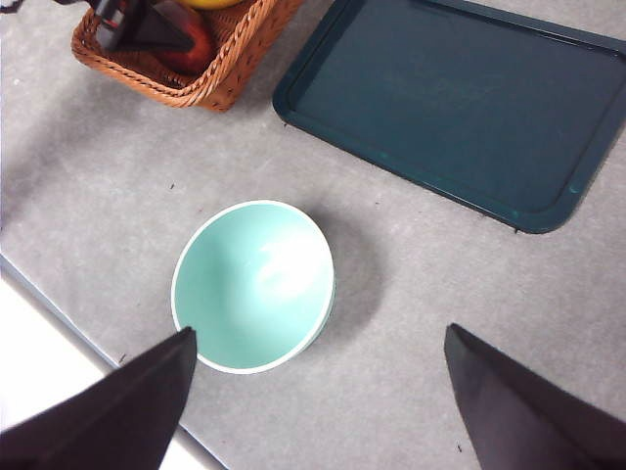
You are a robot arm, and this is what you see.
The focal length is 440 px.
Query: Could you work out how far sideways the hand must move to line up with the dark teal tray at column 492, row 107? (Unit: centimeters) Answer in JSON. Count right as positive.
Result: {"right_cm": 13.4}
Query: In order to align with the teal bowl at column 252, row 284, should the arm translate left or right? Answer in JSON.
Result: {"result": "left"}
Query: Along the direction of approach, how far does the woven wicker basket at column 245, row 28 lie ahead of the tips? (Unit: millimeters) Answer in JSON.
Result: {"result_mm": 304}
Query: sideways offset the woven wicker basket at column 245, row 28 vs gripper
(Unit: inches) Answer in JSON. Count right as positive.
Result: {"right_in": -2.5}
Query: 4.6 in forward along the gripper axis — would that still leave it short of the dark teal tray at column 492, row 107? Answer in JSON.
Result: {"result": true}
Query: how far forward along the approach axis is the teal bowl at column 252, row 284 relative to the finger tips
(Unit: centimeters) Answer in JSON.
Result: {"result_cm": 21.8}
